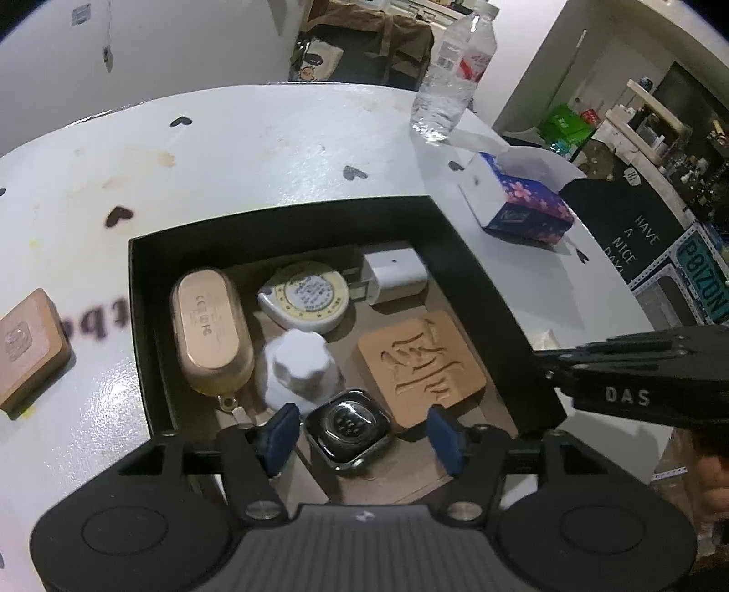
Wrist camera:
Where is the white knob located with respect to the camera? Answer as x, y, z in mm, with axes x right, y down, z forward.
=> (-32, 13, 175)
